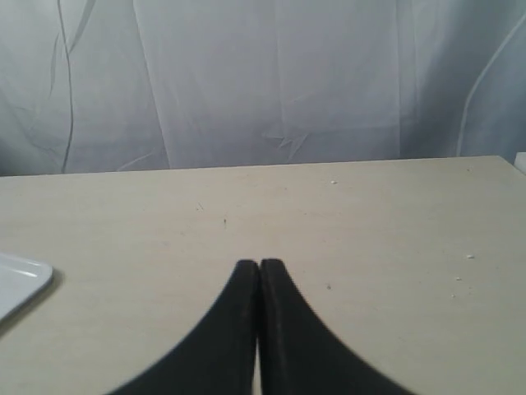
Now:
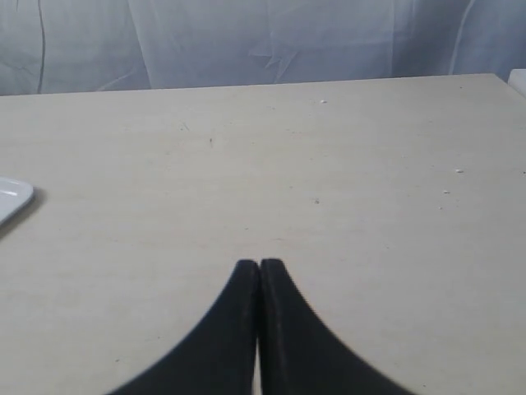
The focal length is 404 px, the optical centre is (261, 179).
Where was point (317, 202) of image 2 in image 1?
[330, 287]
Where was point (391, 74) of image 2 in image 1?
[400, 156]
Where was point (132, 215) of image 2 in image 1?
[146, 298]
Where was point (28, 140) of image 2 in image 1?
[50, 219]
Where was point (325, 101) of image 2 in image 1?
[335, 182]
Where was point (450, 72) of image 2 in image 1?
[458, 154]
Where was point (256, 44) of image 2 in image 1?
[269, 126]
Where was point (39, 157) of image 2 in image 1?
[60, 237]
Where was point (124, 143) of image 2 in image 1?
[141, 223]
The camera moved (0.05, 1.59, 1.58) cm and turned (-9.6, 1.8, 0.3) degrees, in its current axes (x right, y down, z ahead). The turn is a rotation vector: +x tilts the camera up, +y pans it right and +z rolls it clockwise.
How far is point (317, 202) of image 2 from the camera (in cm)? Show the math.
Match in image 1: (330, 287)
Lens distortion: small
Without the rotation = (330, 287) rotated by (9.6, -1.8, -0.3) degrees = (316, 216)
Disparity in y = 216 - 202 = 14 px
Pixels from centre = 216 - 179 = 37 px
Depth = (focal length * move down - pixels from centre * move ahead) / disparity = (404 * 1.59 - 37 * 1.58) / 14 = (642.36 - 58.46) / 14 = 583.9 / 14 = 41.7 cm
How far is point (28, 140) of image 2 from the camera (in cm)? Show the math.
Match in image 1: (50, 219)
Lens distortion: small
Without the rotation = (50, 219) rotated by (9.6, -1.8, -0.3) degrees = (34, 152)
Disparity in y = 152 - 140 = 12 px
Pixels from centre = 152 - 179 = -27 px
Depth = (focal length * move down - pixels from centre * move ahead) / disparity = (404 * 1.59 - (-27) * 1.58) / 12 = (642.36 - (-42.66)) / 12 = 685.02 / 12 = 57.1 cm
